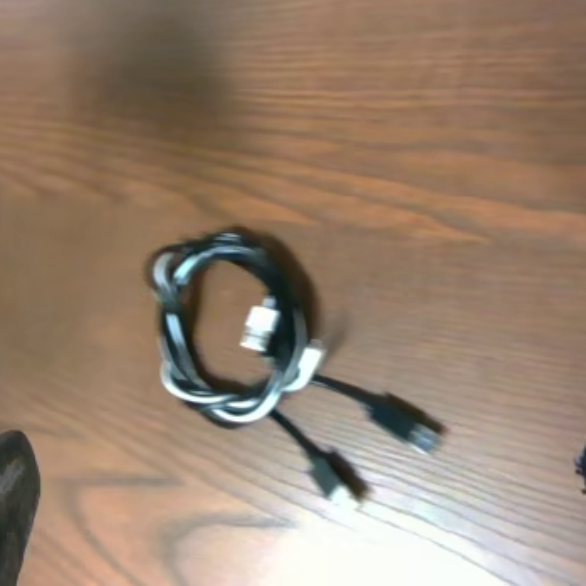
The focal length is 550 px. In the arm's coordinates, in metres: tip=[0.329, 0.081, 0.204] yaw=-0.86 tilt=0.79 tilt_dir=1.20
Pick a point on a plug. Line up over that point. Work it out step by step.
Plug: pixel (395, 415)
Spot straight below the gripper: (476, 442)
Offset right in the picture ≈ -0.042 m
Offset up in the picture ≈ 0.015 m
Picture right, in the arm's axes = (cos(yaw), sin(yaw)) = (cos(-0.86), sin(-0.86)) = (0.652, -0.758)
Picture up, in the arm's axes = (-sin(yaw), cos(yaw)) = (0.758, 0.652)
Move = offset right × picture right + offset up × picture up = -0.042 × (0.652, -0.758) + 0.015 × (0.758, 0.652) = (-0.016, 0.042) m
New position = tip + move = (0.329, 0.081) + (-0.016, 0.042) = (0.313, 0.123) m
Length of the move = √((-0.016)² + 0.042²) = 0.045 m
Lined up to begin with (within 0.02 m)? 0.045 ≥ 0.02, so no
